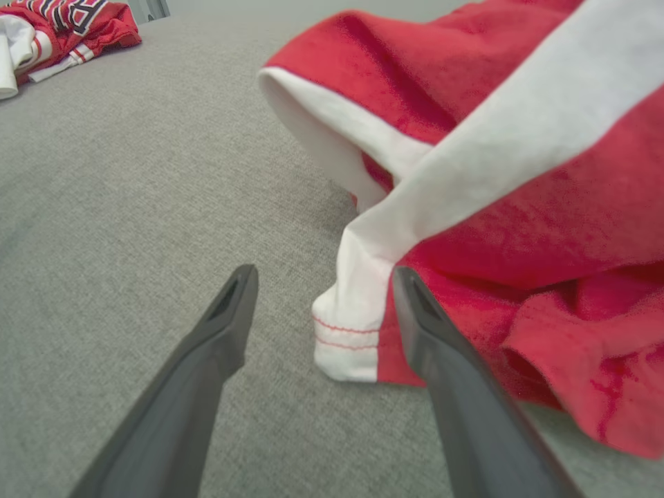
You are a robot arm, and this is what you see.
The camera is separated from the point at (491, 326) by 0.10 m.
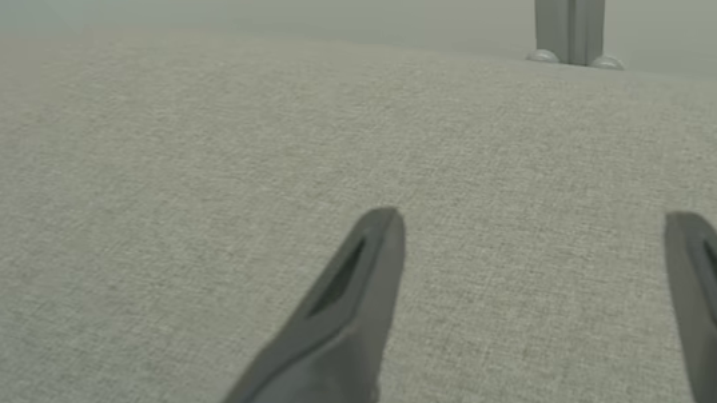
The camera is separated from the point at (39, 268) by 0.30 m.
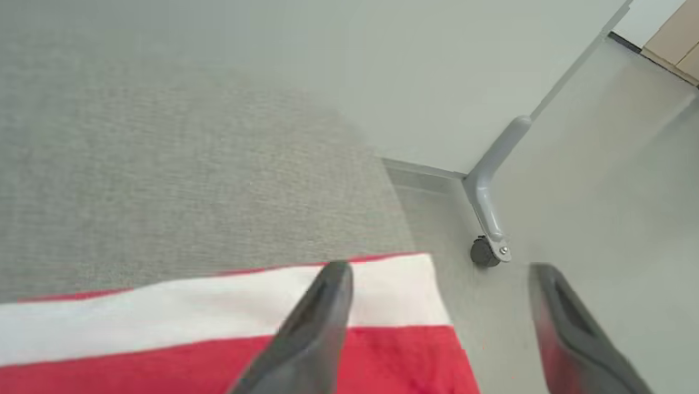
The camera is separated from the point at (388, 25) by 0.61 m.
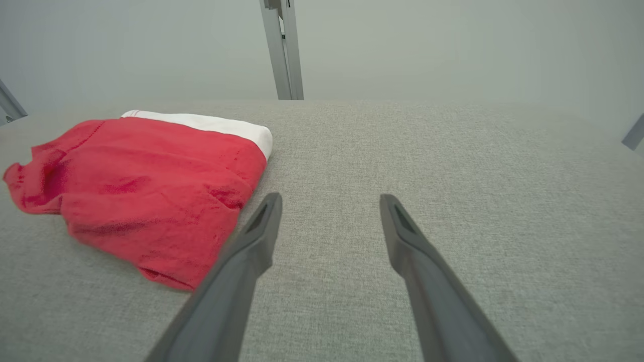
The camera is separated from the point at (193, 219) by 0.17 m.
